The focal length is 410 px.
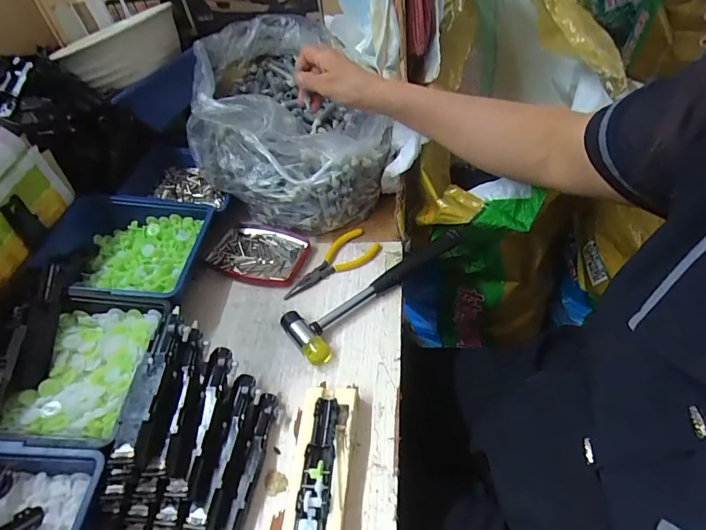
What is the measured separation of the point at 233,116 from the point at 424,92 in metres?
0.22

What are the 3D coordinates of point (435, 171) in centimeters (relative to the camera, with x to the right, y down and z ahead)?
(10.5, -11.8, 52.2)

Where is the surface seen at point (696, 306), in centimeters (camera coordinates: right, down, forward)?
(16.8, 2.0, 20.2)

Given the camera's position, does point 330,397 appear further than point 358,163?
No

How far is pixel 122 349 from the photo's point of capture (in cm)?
38.8

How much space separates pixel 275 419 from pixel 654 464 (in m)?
0.28

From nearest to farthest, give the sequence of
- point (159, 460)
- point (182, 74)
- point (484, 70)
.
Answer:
point (159, 460)
point (182, 74)
point (484, 70)

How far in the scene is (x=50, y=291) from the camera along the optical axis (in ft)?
1.35

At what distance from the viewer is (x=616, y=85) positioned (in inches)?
18.66

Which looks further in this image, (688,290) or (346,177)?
(346,177)

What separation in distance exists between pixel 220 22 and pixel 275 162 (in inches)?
13.80

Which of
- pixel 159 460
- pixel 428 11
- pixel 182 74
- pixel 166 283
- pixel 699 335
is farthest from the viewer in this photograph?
pixel 182 74

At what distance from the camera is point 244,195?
510 millimetres

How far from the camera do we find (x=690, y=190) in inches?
9.05

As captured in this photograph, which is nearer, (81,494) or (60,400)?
(81,494)

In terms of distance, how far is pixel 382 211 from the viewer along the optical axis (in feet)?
1.78

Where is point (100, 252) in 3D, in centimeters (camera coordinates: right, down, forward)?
(-30.7, -1.5, 50.1)

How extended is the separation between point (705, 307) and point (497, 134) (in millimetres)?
263

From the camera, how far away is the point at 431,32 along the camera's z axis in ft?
1.73

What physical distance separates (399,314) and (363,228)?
0.444ft

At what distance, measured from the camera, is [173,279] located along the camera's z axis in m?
0.45

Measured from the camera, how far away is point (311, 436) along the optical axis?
1.131 feet

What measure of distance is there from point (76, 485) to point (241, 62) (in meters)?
0.55
